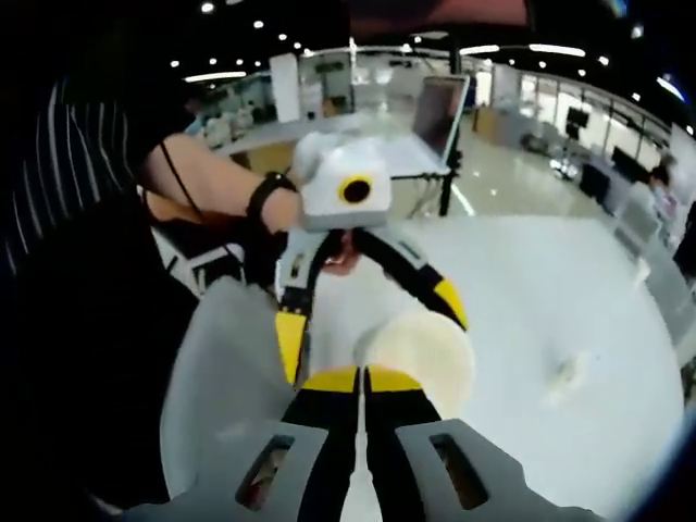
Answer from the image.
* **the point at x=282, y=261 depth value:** 18 cm
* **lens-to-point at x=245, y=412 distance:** 24 cm
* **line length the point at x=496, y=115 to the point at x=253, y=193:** 519 cm
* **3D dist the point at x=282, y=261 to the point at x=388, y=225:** 11 cm
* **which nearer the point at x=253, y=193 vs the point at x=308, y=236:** the point at x=308, y=236
